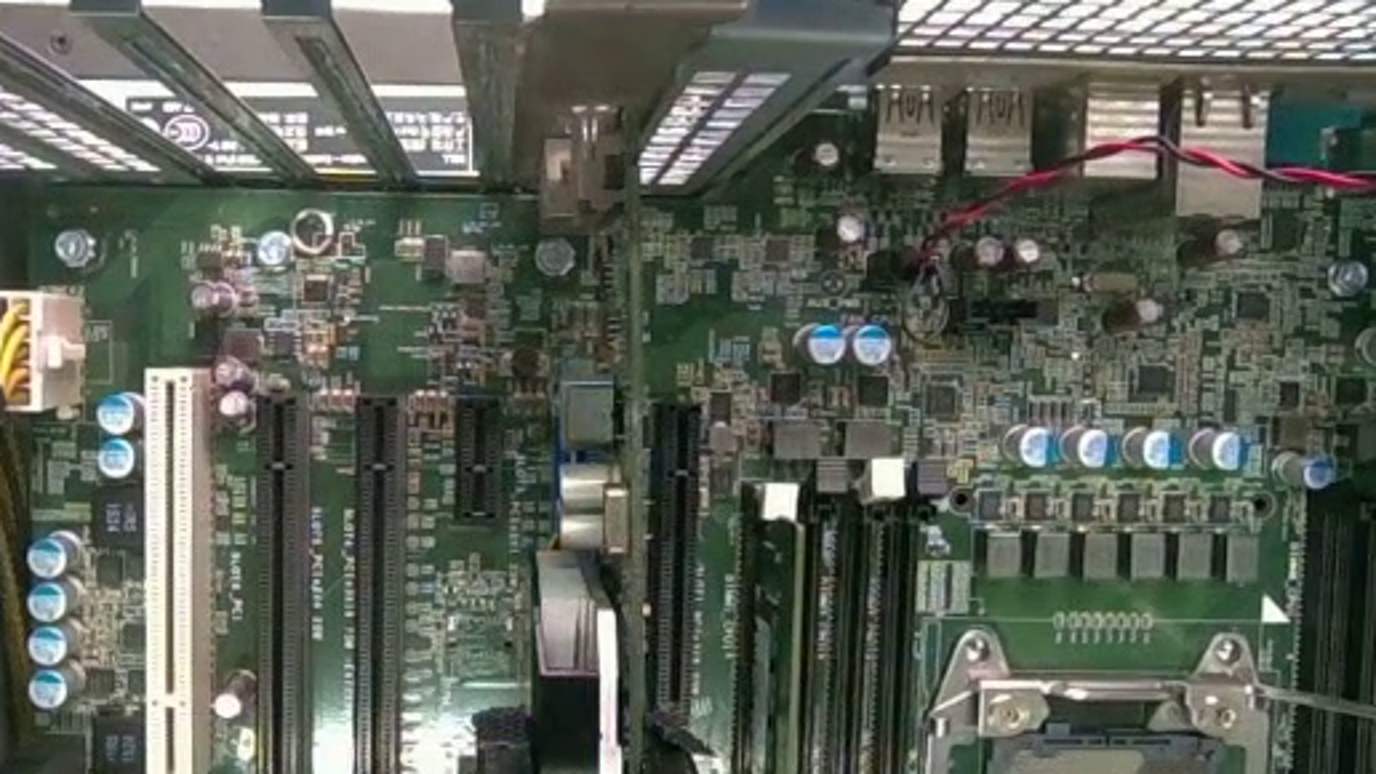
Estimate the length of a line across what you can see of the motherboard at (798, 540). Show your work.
Actual size ≈ 27.4 cm
Opposite edges: (36, 495), (1306, 570)
Apparent size = sqrt((1306 - 36)^2 + (570 - 495)^2) = 1272 px
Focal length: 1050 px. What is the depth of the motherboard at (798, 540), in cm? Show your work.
Distance from the camera = focal length * actual size / apparent size = 1050 * 27.4 / 1272 = 22.6 cm
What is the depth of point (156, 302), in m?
0.219
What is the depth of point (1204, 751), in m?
0.226
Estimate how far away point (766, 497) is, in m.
0.205
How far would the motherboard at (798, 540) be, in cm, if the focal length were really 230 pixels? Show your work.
Distance from the camera = focal length * actual size / apparent size = 230 * 27.4 / 1272 = 5.0 cm
